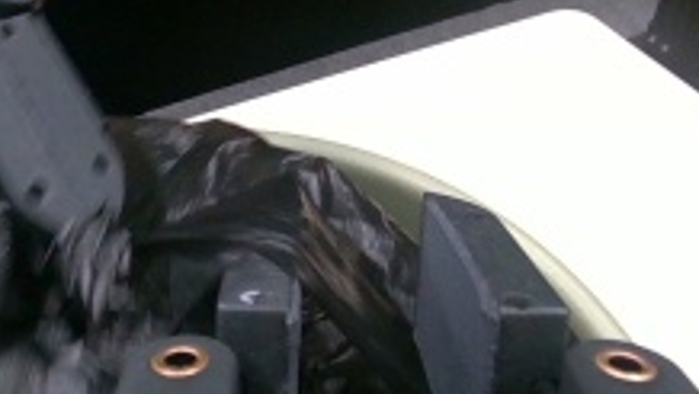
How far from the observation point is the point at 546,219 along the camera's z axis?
0.443 meters

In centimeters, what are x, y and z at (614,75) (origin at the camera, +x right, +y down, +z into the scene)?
(19.9, -9.2, 54.7)

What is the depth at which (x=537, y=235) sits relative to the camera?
43.3 cm

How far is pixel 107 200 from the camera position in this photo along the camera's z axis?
4.40 inches

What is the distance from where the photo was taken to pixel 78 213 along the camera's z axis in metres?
0.108

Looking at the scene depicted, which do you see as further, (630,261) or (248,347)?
(630,261)

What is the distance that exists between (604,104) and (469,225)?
0.468 m

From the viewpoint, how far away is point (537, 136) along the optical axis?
0.497 meters

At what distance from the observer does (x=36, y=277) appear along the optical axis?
0.109 meters

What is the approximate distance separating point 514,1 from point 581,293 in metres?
1.318

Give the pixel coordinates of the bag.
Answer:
(319, 235)

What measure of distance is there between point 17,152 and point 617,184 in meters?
0.422

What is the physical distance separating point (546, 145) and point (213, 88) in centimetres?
88.5

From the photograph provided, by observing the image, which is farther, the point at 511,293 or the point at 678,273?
the point at 678,273

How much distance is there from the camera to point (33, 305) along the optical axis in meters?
0.109

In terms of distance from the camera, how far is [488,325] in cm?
7.4

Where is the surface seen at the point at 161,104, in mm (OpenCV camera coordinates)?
(-344, -170, 1251)

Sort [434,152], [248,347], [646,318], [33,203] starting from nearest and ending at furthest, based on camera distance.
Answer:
1. [248,347]
2. [33,203]
3. [646,318]
4. [434,152]
